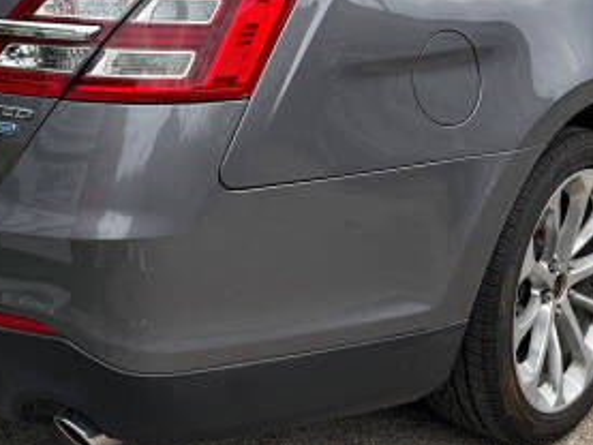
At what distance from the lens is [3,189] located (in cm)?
175

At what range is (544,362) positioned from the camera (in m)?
2.45

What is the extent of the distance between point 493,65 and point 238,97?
61 centimetres

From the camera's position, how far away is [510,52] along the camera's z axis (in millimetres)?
2094

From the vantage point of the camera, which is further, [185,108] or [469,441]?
[469,441]

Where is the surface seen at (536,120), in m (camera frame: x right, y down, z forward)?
(0.49, -0.21, 2.13)

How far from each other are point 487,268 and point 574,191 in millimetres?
406

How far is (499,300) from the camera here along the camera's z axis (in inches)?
85.5

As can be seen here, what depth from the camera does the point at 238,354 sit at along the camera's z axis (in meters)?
1.80

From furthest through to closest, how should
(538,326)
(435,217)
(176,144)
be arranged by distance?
(538,326) > (435,217) > (176,144)

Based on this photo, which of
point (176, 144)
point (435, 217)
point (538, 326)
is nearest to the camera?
point (176, 144)

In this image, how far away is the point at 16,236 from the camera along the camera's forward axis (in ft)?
5.64

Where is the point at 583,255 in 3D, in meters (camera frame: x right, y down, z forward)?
(0.70, 0.08, 2.57)

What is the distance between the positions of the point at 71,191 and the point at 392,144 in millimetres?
573

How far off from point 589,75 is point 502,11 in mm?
321

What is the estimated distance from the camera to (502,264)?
2.17 meters

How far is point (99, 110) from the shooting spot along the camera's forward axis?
65.9 inches

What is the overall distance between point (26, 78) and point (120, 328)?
44 cm

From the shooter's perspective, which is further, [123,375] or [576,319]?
[576,319]

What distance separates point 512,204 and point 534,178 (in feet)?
0.37

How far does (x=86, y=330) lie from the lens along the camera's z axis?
172 centimetres

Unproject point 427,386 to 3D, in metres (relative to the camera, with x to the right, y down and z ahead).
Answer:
(0.26, 0.32, 2.11)

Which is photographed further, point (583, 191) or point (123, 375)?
point (583, 191)
